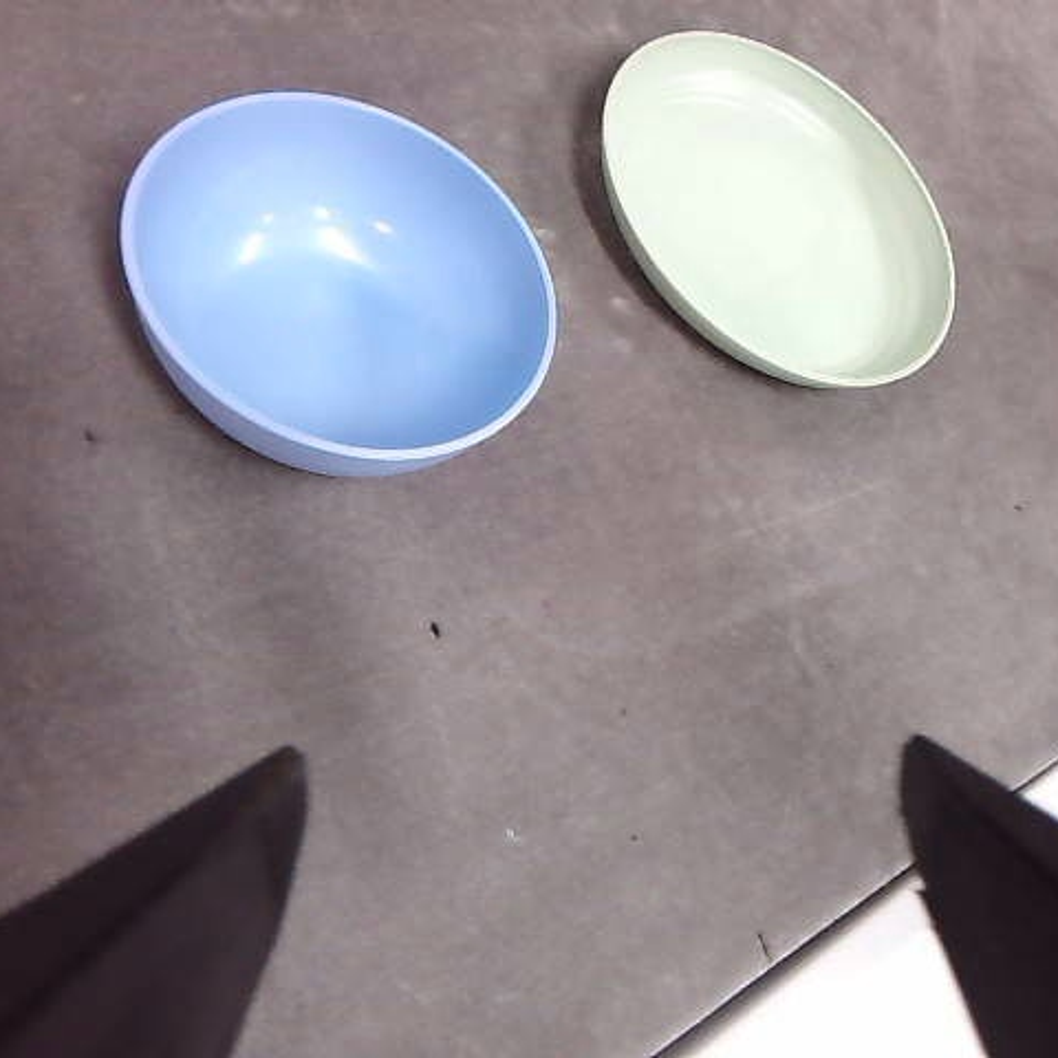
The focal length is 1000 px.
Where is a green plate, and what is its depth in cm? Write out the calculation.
Pixel: (774, 210)
Endpoints: (623, 63), (923, 363)
Size in pixels = √((923 − 623)² + (363 − 63)²) = 424 px
True size ≈ 19.7 cm
Distance = focal length × true size ÷ size in pixels = 1000 × 19.7 ÷ 424 = 46.5 cm
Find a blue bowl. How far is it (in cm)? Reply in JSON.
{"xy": [342, 296], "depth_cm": 36.7}
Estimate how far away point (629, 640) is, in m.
0.373
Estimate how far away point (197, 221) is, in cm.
32.7
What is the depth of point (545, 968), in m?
0.314
